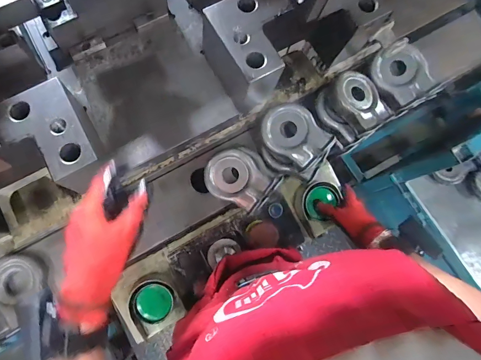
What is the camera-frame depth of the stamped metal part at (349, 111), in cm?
61.0
